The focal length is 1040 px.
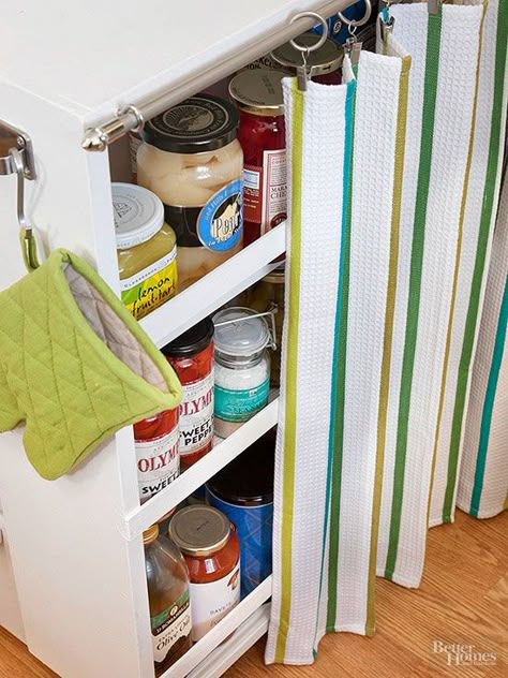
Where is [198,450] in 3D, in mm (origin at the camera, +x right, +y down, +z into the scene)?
(-65, 130, 1218)

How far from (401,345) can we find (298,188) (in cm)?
37

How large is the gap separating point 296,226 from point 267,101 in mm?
134

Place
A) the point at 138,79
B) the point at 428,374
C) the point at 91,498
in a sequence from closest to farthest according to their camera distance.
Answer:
the point at 138,79 → the point at 91,498 → the point at 428,374

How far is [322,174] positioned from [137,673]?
645 millimetres

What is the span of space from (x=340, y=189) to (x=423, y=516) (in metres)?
0.62

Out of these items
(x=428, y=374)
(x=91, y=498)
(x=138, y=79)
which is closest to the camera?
(x=138, y=79)

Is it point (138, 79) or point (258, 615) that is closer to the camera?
point (138, 79)

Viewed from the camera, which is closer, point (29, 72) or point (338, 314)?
point (29, 72)

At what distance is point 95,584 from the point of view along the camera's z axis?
3.97 feet

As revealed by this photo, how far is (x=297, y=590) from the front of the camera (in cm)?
142

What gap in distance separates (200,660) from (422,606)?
40 centimetres

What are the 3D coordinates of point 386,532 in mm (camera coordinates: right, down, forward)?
(201, 294, 1573)

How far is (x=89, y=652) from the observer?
1333 mm

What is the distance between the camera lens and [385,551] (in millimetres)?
1603

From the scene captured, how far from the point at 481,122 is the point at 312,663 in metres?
0.80

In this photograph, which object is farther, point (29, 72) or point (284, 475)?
point (284, 475)

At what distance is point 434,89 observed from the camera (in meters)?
1.16

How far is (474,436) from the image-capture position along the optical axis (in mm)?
1656

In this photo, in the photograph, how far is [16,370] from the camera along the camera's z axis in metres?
0.98

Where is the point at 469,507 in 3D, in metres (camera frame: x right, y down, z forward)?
(0.36, 0.28, 1.73)

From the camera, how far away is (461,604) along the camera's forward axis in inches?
62.9

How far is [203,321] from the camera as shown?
1.16 metres
